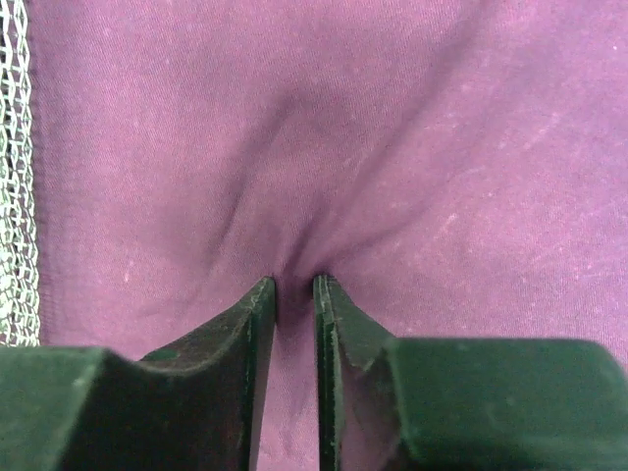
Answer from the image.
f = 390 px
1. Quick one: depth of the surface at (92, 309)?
15.7 centimeters
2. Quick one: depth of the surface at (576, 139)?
12.5 centimeters
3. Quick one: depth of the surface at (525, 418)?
3.0 centimeters
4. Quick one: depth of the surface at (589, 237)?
13.7 centimeters
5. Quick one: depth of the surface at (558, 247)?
13.8 centimeters
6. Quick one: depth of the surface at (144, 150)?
13.5 centimeters
